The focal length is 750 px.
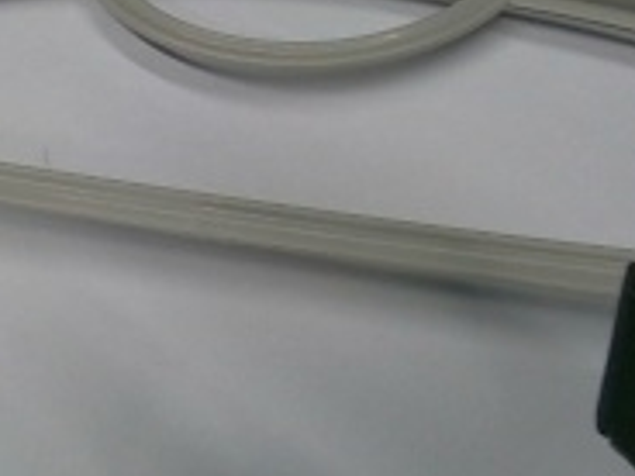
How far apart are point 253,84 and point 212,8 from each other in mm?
34

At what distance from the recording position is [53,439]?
14.9cm

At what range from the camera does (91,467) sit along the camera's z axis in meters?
0.15

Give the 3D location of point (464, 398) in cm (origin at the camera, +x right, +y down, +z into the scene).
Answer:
(2.8, 3.2, 15.8)

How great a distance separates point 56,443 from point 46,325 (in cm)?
2.8

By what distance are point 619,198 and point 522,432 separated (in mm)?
63

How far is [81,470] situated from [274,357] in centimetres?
4.6

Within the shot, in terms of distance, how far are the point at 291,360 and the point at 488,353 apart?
0.131 feet

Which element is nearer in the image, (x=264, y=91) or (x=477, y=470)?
(x=477, y=470)

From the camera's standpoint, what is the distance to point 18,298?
0.546 feet

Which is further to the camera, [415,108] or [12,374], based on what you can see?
[415,108]

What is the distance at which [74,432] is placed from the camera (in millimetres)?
150

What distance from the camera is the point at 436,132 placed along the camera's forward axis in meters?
0.20

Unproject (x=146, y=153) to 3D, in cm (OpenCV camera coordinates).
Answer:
(-4.4, -2.2, 19.0)

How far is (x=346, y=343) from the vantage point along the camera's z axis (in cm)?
16.3

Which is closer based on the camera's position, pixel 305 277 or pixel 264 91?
pixel 305 277

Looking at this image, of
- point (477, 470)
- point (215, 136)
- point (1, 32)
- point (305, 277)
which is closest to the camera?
point (477, 470)

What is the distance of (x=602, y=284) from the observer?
0.16 m

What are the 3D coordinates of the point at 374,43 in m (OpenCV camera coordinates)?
(0.014, -0.051, 0.203)

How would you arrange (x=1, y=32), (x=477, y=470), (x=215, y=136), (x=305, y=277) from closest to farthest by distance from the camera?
(x=477, y=470), (x=305, y=277), (x=215, y=136), (x=1, y=32)

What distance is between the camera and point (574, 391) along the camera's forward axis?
159 millimetres

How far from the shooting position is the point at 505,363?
162mm

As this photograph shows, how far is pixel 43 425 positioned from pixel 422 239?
8.9 cm
